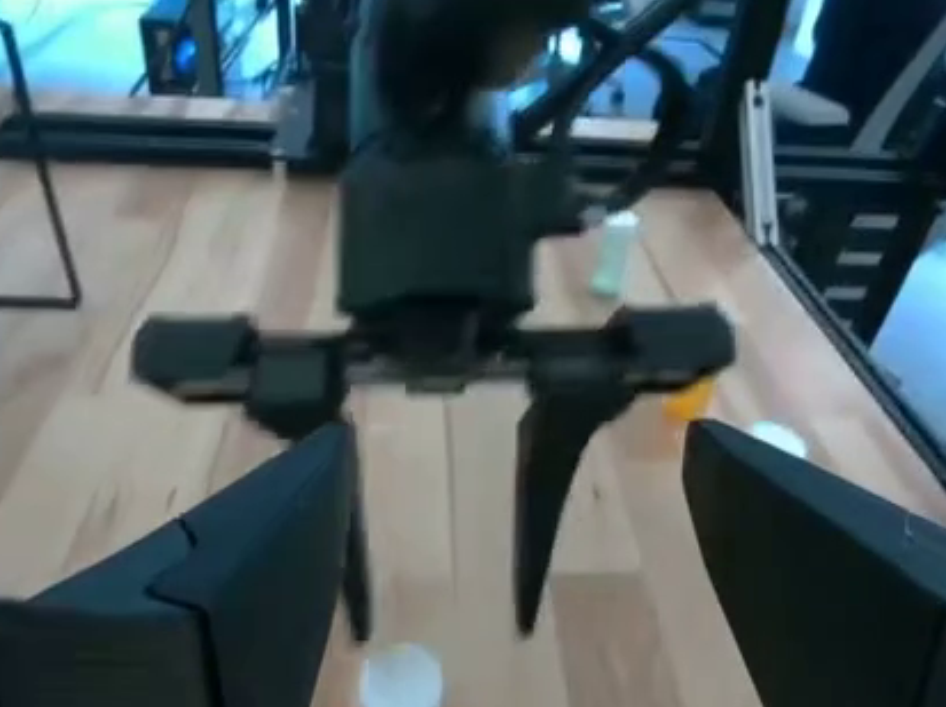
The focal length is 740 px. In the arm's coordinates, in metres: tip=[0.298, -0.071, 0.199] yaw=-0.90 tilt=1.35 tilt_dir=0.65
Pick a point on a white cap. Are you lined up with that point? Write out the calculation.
White cap: pixel (399, 671)
Going straight down, the gripper lands: below the picture
Offset right in the picture ≈ -0.012 m
Offset up in the picture ≈ 0.098 m
Picture right, in the arm's axes = (cos(yaw), sin(yaw)) = (cos(-0.90), sin(-0.90)) = (0.622, -0.783)
Picture up, in the arm's axes = (-sin(yaw), cos(yaw)) = (0.783, 0.622)
Move = offset right · picture right + offset up · picture up = -0.012 · (0.622, -0.783) + 0.098 · (0.783, 0.622) = (0.069, 0.070) m
Target = tip + move = (0.298, -0.071) + (0.069, 0.070) = (0.367, -0.001) m
Length of the move = √(0.069² + 0.070²) = 0.098 m
Lined up (within 0.02 m)? 0.098 ≥ 0.02, so no
